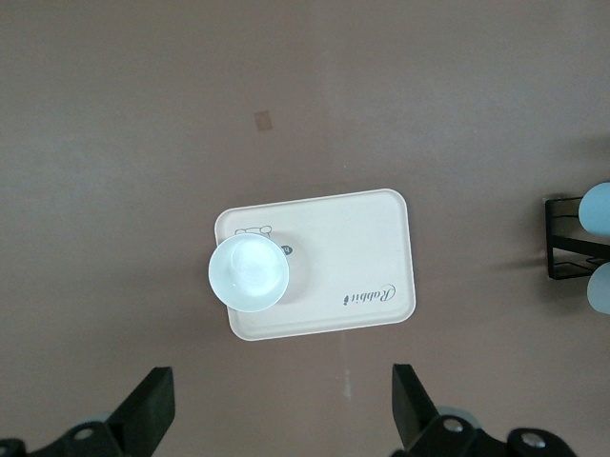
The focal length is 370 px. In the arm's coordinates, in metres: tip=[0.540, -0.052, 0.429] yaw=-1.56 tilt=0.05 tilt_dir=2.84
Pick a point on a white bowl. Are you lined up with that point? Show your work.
White bowl: pixel (249, 275)
Spot straight below the gripper: (306, 234)
Gap right in the image ~ -0.091 m
Gap up in the image ~ -0.062 m
Image right, in the arm's axes = (cos(yaw), sin(yaw)) = (cos(-1.56), sin(-1.56)) = (0.011, -1.000)
Image up, in the arm's axes = (-sin(yaw), cos(yaw)) = (1.000, 0.011)
Move = gap right * image right + gap up * image up = -0.091 * (0.011, -1.000) + (-0.062) * (1.000, 0.011) = (-0.063, 0.090) m
New position = tip + move = (0.540, -0.052) + (-0.063, 0.090) = (0.477, 0.038) m
Distance to move = sqrt((-0.063)**2 + 0.090**2) = 0.110 m
Lined up (within 0.02 m)? 0.110 >= 0.02, so no
